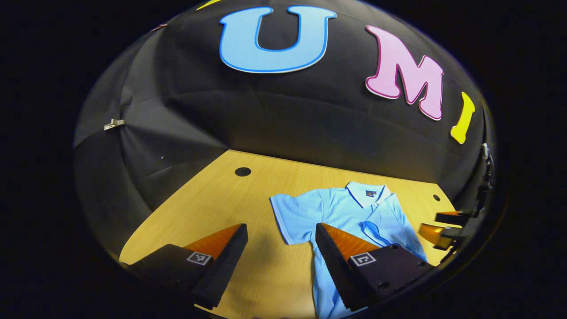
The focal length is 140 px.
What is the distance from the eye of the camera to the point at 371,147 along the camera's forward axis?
15.51 inches

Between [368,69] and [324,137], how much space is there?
269 mm

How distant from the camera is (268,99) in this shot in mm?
345

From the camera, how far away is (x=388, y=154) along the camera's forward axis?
39.0 cm

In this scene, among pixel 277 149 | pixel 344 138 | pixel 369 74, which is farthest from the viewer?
pixel 277 149

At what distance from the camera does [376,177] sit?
0.453 m

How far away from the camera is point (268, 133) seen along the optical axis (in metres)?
0.429

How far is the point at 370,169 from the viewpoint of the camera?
0.455 meters

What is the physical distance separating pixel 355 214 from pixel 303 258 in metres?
0.190

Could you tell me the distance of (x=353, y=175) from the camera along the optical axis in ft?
1.510

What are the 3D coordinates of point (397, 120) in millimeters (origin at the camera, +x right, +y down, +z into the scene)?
(343, -146, 302)

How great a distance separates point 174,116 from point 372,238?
725 mm

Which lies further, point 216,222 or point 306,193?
point 306,193

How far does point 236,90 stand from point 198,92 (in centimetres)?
13.6

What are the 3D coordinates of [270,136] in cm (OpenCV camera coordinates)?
(-3.8, -9.6, 43.5)

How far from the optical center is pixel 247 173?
1.387 ft

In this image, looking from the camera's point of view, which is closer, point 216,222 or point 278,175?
point 216,222

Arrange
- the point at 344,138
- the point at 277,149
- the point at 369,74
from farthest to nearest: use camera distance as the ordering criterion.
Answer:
the point at 277,149 > the point at 344,138 > the point at 369,74

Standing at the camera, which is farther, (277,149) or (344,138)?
(277,149)

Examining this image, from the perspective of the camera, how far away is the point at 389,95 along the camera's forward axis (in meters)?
0.259

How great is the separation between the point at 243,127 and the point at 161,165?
0.375 metres

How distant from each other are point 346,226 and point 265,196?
0.725ft

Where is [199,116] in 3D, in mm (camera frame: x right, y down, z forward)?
(-279, -178, 391)
